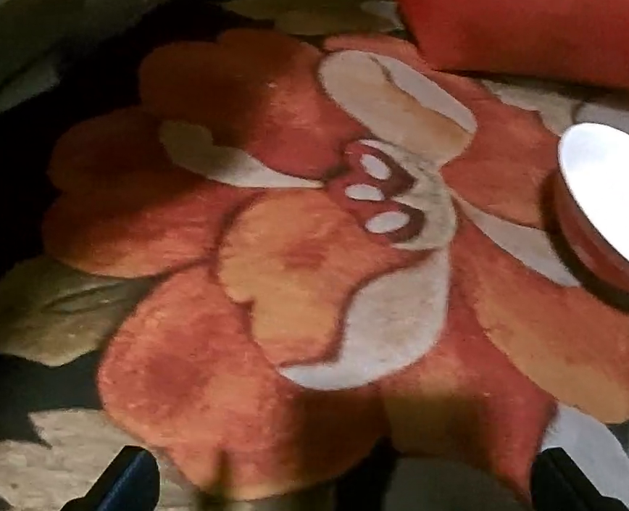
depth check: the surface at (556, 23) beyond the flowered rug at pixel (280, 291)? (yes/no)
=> yes
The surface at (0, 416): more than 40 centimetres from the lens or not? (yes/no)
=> no
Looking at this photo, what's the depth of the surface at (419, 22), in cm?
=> 28.2
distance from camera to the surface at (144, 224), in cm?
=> 20.8
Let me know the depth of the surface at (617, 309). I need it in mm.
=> 210
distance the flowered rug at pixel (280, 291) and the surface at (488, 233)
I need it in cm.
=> 11.5
